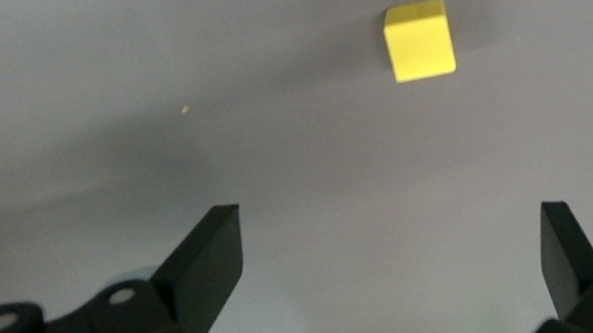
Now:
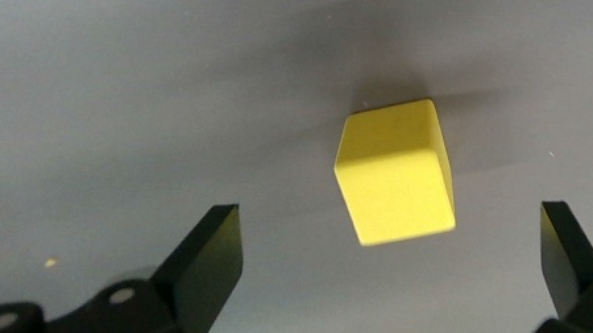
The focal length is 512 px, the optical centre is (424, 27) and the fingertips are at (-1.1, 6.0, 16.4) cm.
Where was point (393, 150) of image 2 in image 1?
[419, 18]
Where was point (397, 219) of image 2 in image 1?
[420, 63]
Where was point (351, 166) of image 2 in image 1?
[393, 26]
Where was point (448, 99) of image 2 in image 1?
out of view
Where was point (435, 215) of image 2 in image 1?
[444, 61]
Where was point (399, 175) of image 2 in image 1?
[423, 33]
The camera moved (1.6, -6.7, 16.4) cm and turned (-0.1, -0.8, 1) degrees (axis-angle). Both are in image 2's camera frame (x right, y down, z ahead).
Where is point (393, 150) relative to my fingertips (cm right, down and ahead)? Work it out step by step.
In image 1: (419, 18)
Lens distortion: small
With the camera's turn undone = (419, 18) rotated by (0.1, 0.8, -1) degrees = (426, 17)
Shift in y = 17 − 150 = -133 px
Pixels from centre = 17 − 27 = -10 px
Depth = (focal length × move down − pixels from centre × move ahead) ÷ shift = (512 × (-6.7) − (-10) × 16.4) ÷ (-133) = (-3430.4 − (-164)) ÷ (-133) = -3266.4 ÷ (-133) = 24.6 cm
Right of the camera = (x − centre x) × depth ÷ focal length = (393 − 424) × 24.6 ÷ 512 = -1.5 cm
Down from the camera = (y − centre y) × depth ÷ focal length = (150 − 27) × 24.6 ÷ 512 = 5.9 cm
Offset = (right, down, depth) − fingertips = (-1.5, 5.9, 24.6) − (-1.1, 6.0, 16.4) = (-0.4, -0.1, 8.2) cm
Between the fingers? no
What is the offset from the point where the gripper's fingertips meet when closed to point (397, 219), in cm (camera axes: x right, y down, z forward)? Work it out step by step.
In image 1: (420, 63)
Lens distortion: small
With the camera's turn undone = (420, 63) rotated by (0.1, 0.8, -1) degrees = (428, 62)
Shift in y = 62 − 219 = -157 px
Pixels from centre = 62 − 27 = 35 px
Depth = (focal length × move down − pixels from centre × move ahead) ÷ shift = (512 × (-6.7) − 35 × 16.4) ÷ (-157) = (-3430.4 − 574) ÷ (-157) = -4004.4 ÷ (-157) = 25.5 cm
Right of the camera = (x − centre x) × depth ÷ focal length = (397 − 424) × 25.5 ÷ 512 = -1.3 cm
Down from the camera = (y − centre y) × depth ÷ focal length = (219 − 27) × 25.5 ÷ 512 = 9.6 cm
Offset = (right, down, depth) − fingertips = (-1.3, 9.6, 25.5) − (-1.1, 6.0, 16.4) = (-0.2, 3.6, 9.1) cm
Between the fingers? no
